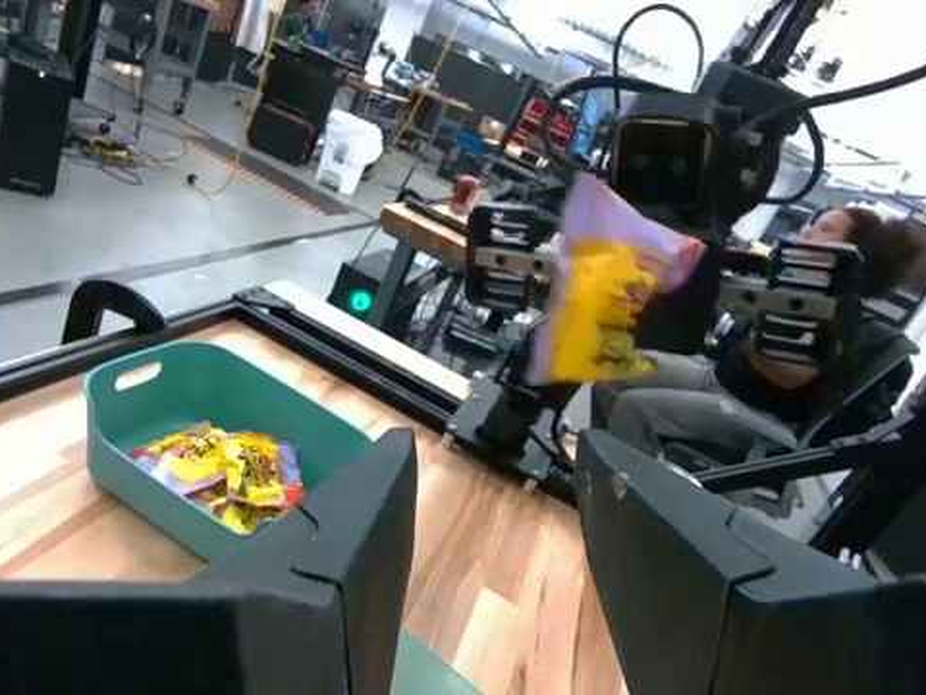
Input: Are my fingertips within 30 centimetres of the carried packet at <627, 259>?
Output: Yes
